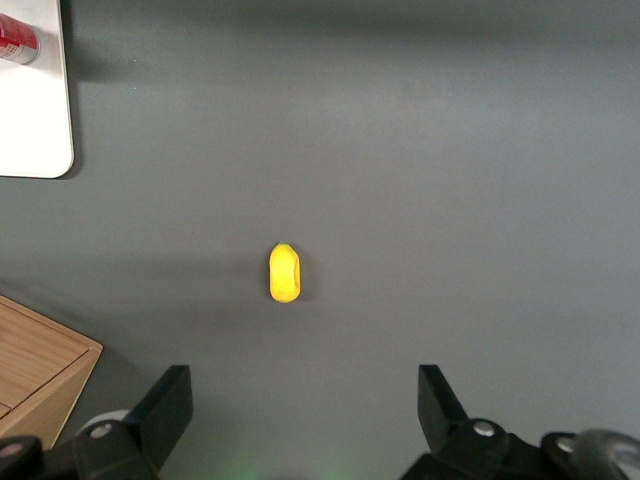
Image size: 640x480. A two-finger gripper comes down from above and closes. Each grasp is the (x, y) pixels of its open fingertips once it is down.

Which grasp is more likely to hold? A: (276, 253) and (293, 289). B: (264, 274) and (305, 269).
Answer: B

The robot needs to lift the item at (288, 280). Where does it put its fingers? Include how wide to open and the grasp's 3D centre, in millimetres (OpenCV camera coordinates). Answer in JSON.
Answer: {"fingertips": [[264, 271], [306, 271]], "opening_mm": 61, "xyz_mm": [-57, 46, 569]}

